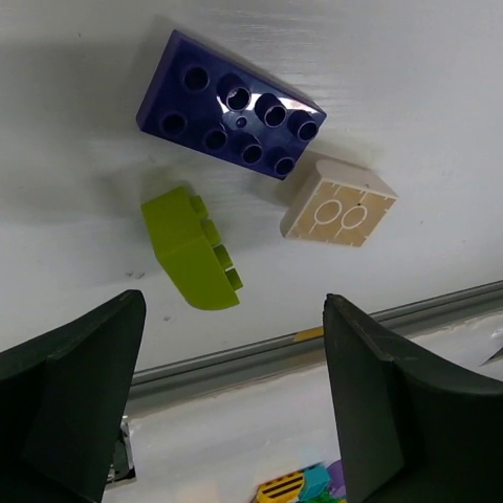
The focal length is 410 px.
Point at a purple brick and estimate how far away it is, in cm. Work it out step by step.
Position in the image: (206, 104)
Opposite edges: (208, 154), (251, 71)
Size in the image = √((251 − 208)² + (154 − 71)²) = 93 px
Physical size ≈ 3.0 cm
Depth = focal length × physical size / size in the image = 410 × 3.0 / 93 = 13.2 cm
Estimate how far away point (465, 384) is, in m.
0.068
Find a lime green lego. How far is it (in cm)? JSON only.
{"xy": [186, 238], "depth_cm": 14.7}
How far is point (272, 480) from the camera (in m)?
0.522
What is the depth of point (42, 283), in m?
0.173
